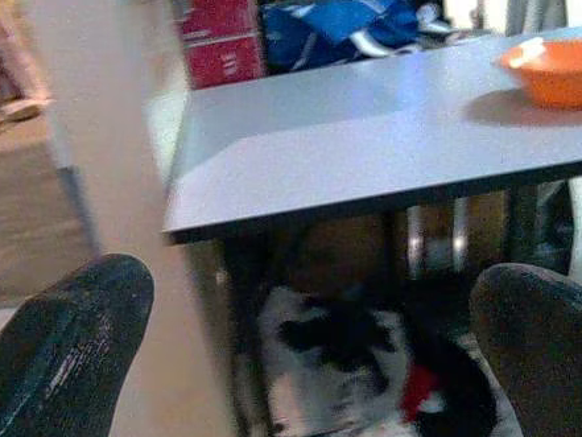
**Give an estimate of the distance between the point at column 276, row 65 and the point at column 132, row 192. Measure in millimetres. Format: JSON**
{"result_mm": 776}

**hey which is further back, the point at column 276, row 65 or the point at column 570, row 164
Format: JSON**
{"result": "point at column 276, row 65"}

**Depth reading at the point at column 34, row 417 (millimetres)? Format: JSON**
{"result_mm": 60}

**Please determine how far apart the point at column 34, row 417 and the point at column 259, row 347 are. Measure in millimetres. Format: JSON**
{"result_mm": 571}

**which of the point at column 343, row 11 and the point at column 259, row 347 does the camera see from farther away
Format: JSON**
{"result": "point at column 343, row 11"}

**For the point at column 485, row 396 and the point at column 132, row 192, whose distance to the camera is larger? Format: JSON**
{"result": "point at column 485, row 396"}

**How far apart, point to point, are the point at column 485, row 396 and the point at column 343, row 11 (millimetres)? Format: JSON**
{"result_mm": 866}

